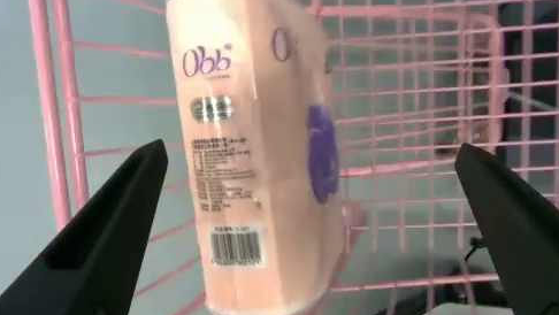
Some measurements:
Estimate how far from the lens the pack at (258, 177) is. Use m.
0.212 metres
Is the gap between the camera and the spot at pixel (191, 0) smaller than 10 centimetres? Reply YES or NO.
NO
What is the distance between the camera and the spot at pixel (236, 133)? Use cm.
21.2 centimetres
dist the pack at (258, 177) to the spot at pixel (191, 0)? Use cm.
10.3 centimetres
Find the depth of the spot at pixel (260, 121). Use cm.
21.0 centimetres
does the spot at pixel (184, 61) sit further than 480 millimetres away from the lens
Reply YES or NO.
NO
